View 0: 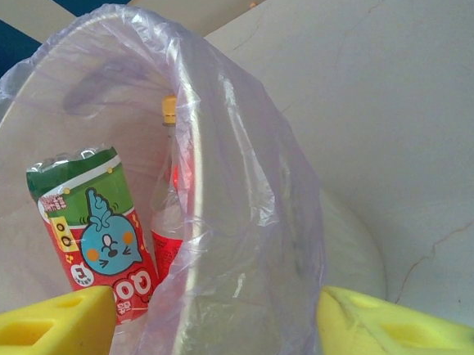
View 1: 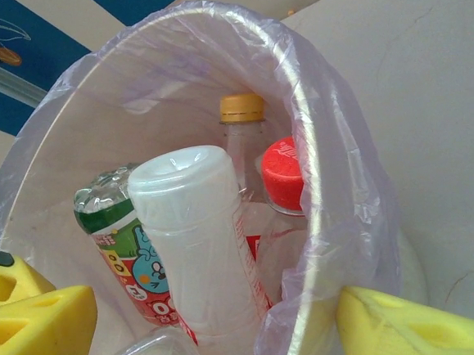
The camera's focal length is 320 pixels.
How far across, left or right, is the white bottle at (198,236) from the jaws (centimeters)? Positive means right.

-0.9

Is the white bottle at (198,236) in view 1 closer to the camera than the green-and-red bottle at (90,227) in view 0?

yes

